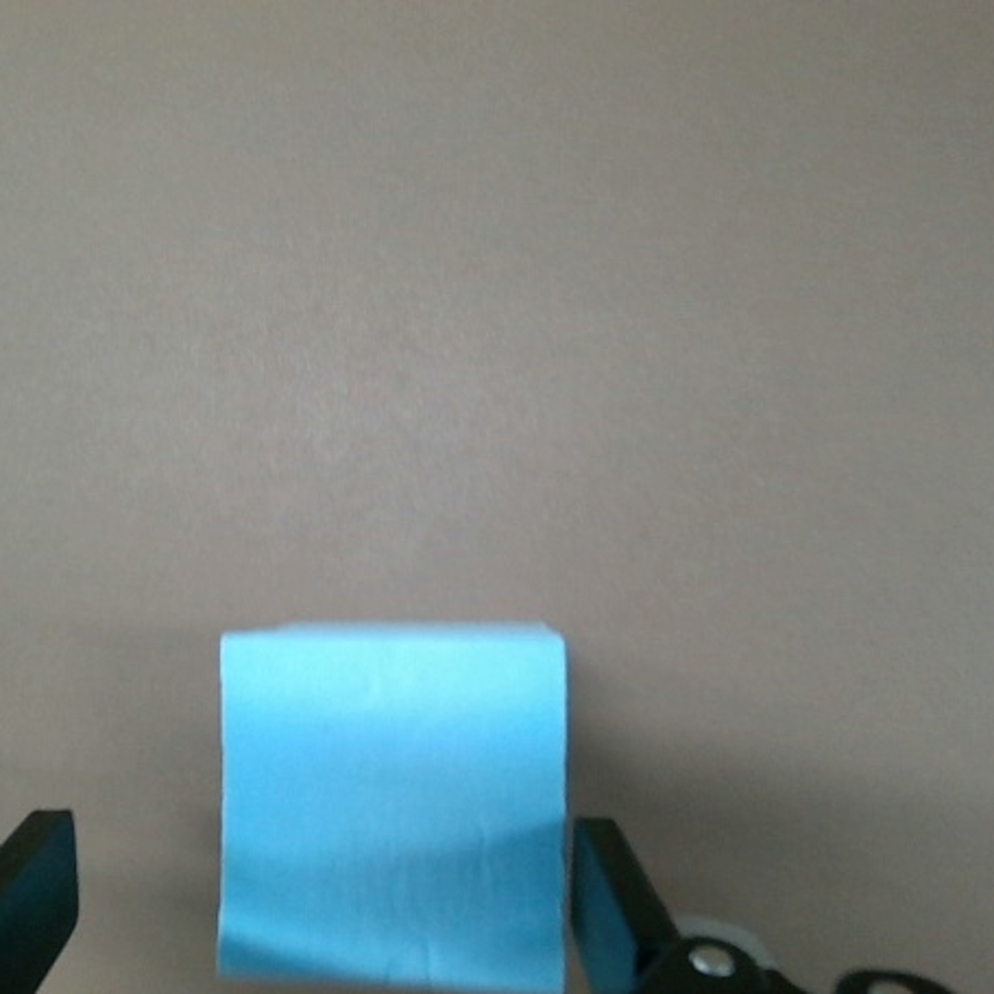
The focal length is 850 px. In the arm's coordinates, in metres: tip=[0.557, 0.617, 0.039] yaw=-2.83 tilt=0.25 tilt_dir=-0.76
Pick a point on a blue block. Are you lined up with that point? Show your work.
Blue block: pixel (393, 796)
Going straight down, the gripper lands at: (331, 833)
Offset right in the picture: about 0.014 m
Offset up in the picture: about 0.010 m
Picture right, in the arm's axes = (cos(yaw), sin(yaw)) = (cos(-2.83), sin(-2.83)) = (-0.952, -0.307)
Picture up, in the arm's axes = (-sin(yaw), cos(yaw)) = (0.307, -0.952)
Move = offset right * picture right + offset up * picture up = 0.014 * (-0.952, -0.307) + 0.010 * (0.307, -0.952) = (-0.010, -0.014) m
Target = tip + move = (0.557, 0.617) + (-0.010, -0.014) = (0.547, 0.603) m
Length of the move = sqrt((-0.010)^2 + (-0.014)^2) = 0.017 m
Lined up (within 0.02 m)? 0.017 < 0.02, so yes
